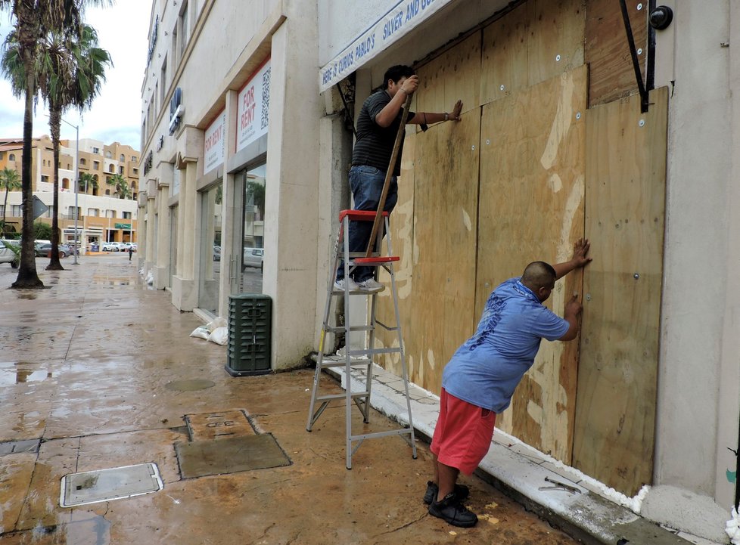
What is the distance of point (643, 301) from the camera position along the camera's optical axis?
2.93m

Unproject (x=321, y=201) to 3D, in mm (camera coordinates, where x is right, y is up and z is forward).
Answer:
(-619, 902, 6824)

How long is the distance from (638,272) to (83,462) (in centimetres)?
384

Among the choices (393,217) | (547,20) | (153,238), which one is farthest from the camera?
(153,238)

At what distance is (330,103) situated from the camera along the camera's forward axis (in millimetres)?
6621

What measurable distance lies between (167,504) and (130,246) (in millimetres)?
61761

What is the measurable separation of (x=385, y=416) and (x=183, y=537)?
7.44 feet

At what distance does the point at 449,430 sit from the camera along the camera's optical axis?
3156 millimetres

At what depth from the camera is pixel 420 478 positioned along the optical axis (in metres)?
3.62

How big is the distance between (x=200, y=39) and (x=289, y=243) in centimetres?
815

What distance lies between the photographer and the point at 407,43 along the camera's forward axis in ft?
18.1

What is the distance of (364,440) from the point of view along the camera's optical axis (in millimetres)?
4277

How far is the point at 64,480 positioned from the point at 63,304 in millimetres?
11354

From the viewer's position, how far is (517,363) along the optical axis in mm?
3076

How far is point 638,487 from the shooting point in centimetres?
294

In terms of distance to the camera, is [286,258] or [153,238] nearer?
[286,258]

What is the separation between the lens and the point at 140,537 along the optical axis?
283cm

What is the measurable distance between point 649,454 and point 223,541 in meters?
2.30

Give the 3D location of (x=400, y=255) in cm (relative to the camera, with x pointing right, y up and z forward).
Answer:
(32, 18, 558)

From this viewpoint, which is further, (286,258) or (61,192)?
(61,192)

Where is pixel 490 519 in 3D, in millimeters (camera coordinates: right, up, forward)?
(693, -1421, 3090)

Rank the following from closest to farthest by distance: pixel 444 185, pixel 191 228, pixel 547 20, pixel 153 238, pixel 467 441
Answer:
pixel 467 441 < pixel 547 20 < pixel 444 185 < pixel 191 228 < pixel 153 238
